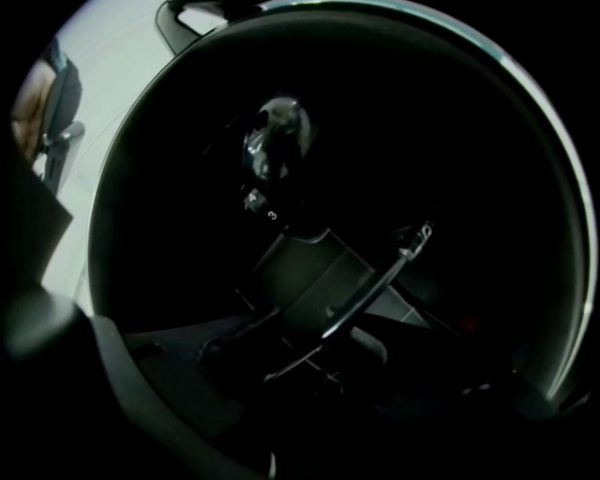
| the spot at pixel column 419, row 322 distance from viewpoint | 9.3 inches |
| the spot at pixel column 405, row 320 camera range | 9.7 inches |
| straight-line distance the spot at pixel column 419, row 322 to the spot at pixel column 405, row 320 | 1.5 inches |
